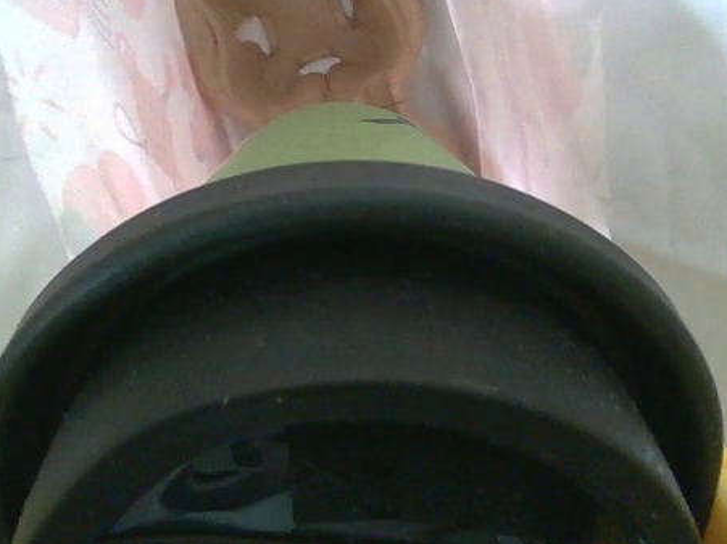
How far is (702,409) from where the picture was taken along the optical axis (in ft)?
0.23

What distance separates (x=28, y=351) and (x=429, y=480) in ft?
0.14

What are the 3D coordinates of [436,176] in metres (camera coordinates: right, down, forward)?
(0.007, -0.009, 0.061)

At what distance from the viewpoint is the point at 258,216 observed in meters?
0.06

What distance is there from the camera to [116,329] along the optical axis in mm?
64

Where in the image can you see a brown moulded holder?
[297, 12]

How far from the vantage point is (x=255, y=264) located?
0.201 feet

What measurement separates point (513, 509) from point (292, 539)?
0.02 metres

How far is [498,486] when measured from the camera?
0.202 feet

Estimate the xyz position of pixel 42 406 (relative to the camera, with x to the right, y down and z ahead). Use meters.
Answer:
(-0.035, 0.015, 0.068)

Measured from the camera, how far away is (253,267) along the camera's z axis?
61 mm

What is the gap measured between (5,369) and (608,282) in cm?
6.1

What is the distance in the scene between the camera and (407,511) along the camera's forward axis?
0.06 m

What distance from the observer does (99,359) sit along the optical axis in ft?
0.21

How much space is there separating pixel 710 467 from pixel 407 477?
4.2 cm
